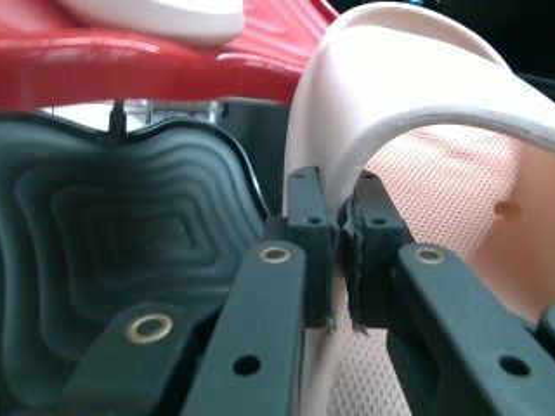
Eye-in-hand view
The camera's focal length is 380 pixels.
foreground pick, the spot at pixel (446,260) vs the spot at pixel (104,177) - the spot at pixel (446,260)
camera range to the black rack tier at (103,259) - 306 millimeters
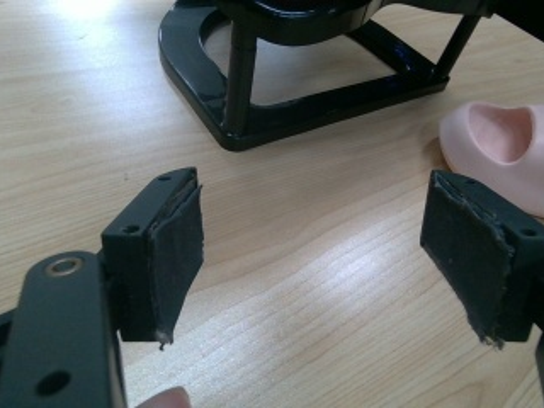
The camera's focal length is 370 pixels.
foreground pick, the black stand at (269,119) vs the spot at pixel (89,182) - the spot at pixel (89,182)
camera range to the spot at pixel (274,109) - 292 millimeters
